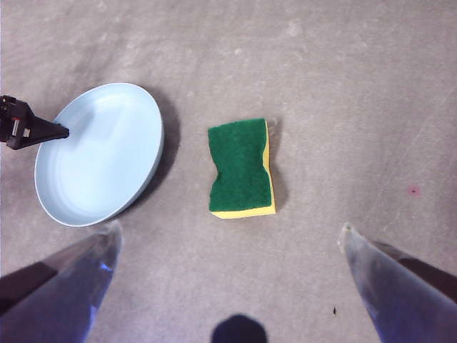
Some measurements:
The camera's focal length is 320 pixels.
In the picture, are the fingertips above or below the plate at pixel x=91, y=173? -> below
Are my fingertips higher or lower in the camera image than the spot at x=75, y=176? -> lower
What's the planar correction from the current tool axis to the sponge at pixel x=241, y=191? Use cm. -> 0.8 cm to the right; 6.6 cm down
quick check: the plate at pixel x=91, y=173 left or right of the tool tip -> left
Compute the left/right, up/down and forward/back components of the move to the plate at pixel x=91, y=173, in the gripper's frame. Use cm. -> 19.3 cm to the left; 9.0 cm down; 29.2 cm forward
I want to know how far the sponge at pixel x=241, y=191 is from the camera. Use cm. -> around 32.8 cm
